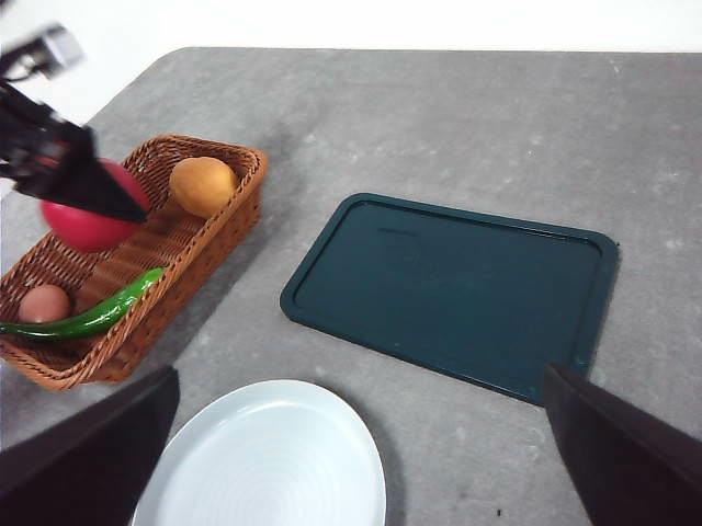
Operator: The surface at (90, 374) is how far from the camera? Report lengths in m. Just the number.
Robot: 0.401
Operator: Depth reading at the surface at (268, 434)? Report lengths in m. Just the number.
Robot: 0.384
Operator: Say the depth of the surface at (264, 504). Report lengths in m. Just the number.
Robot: 0.352
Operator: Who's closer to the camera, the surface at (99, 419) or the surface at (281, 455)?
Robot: surface at (99, 419)
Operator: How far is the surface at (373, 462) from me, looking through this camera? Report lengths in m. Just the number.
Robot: 0.342
